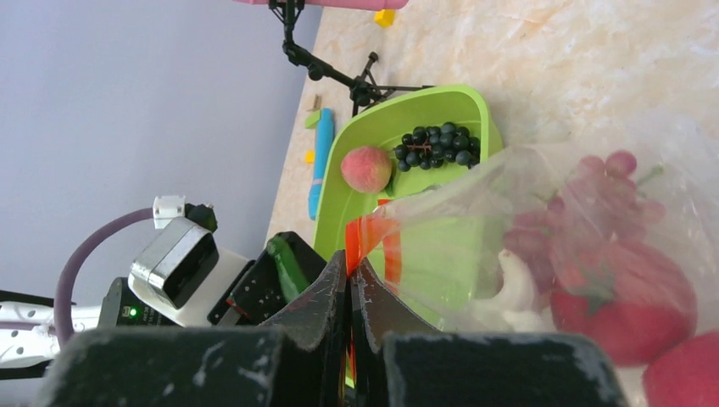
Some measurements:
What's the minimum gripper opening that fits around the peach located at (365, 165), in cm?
7.4 cm

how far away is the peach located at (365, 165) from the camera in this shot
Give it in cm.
52.6 cm

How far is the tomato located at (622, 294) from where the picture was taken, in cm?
27.1 cm

